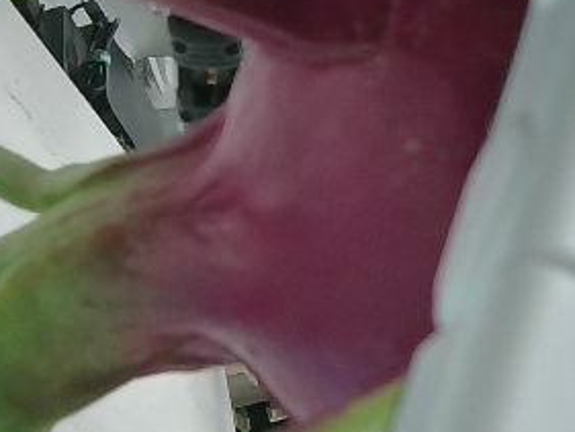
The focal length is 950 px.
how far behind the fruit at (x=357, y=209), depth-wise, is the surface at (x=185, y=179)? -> The surface at (x=185, y=179) is farther by 21 mm.
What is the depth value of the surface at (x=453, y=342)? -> I'd estimate 73 mm.
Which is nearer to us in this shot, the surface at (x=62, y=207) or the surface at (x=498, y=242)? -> The surface at (x=498, y=242) is closer to the camera.
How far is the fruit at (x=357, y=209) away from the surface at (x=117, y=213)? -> Around 40 mm.
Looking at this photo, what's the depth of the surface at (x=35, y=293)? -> I'd say 127 mm.
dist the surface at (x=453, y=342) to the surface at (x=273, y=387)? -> Looks like 45 mm.
